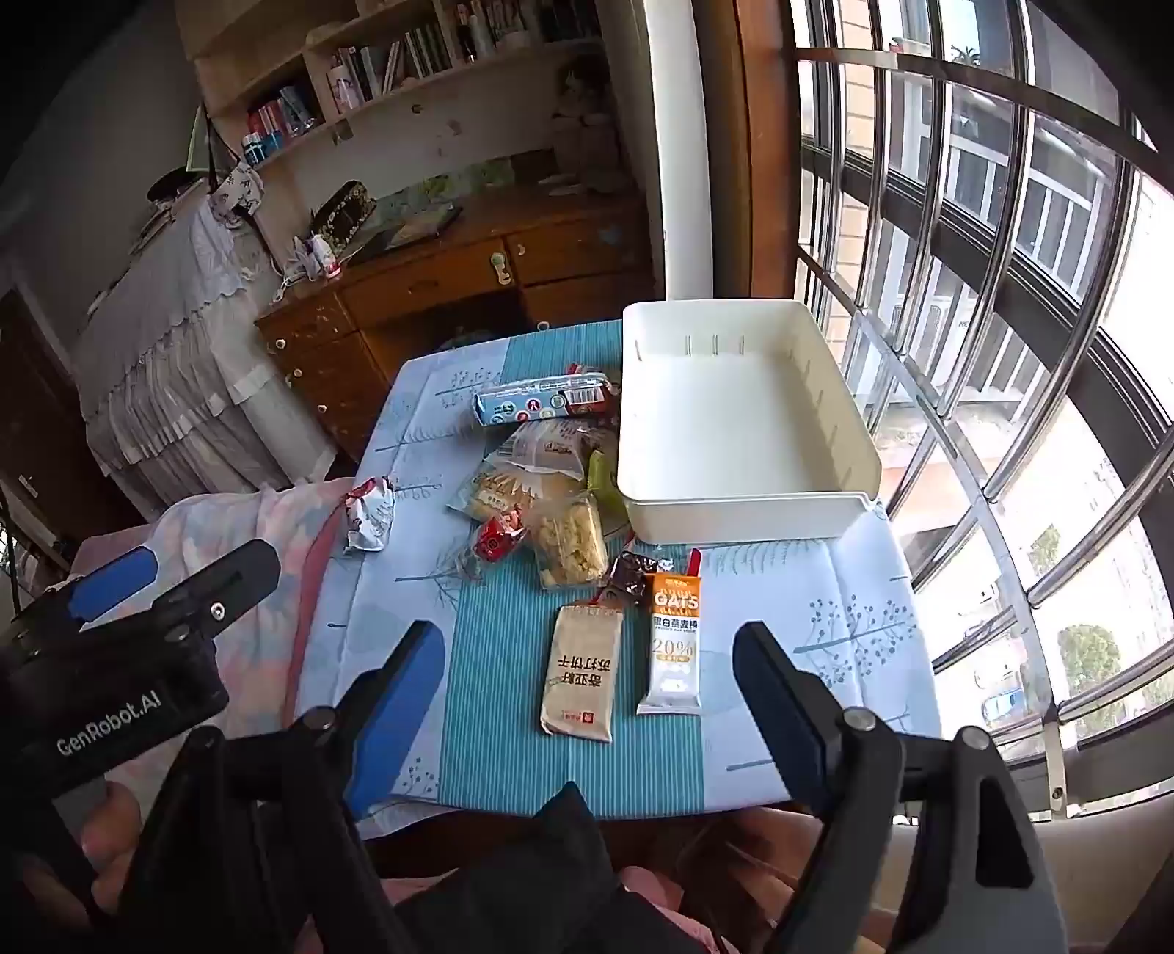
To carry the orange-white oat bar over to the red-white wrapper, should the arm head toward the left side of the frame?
yes
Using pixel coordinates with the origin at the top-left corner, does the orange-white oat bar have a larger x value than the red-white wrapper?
yes
